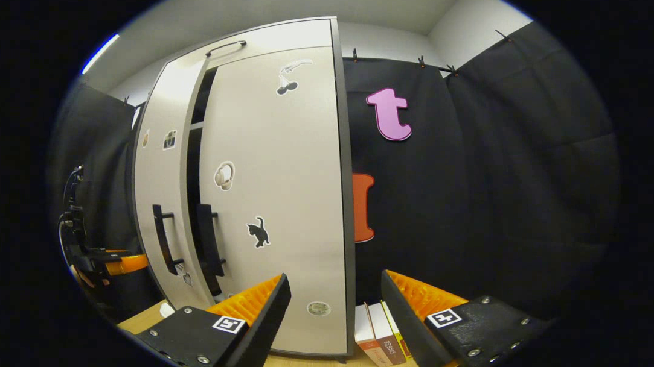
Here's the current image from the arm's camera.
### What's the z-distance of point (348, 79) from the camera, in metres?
0.940

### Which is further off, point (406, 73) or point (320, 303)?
point (406, 73)

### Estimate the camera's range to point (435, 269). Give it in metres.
0.810

